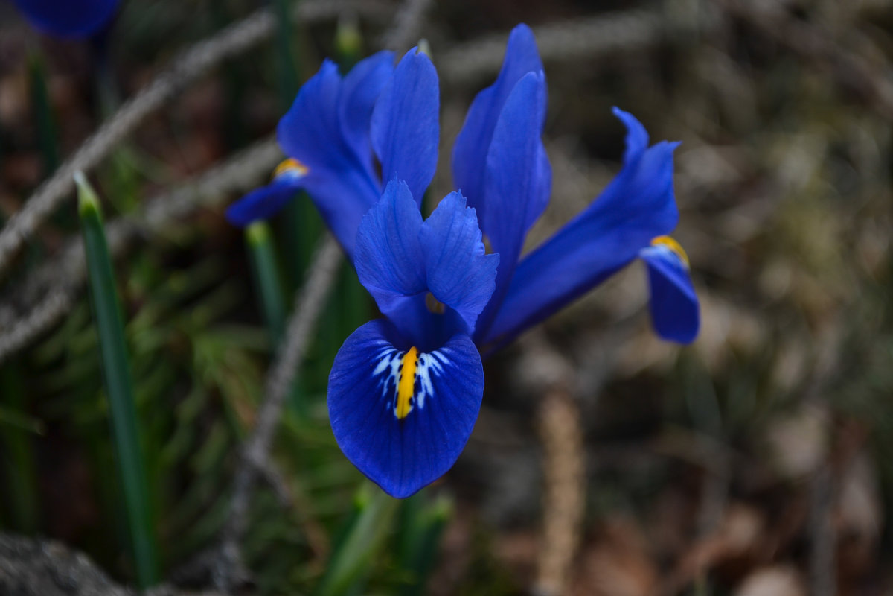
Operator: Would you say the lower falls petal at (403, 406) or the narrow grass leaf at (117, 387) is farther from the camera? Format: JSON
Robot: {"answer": "narrow grass leaf"}
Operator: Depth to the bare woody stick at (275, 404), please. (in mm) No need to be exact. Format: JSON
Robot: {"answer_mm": 180}
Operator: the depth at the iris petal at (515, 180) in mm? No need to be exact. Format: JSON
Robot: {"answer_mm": 148}
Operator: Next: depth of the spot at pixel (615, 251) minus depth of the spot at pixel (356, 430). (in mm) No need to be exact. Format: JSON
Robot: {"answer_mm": 25}
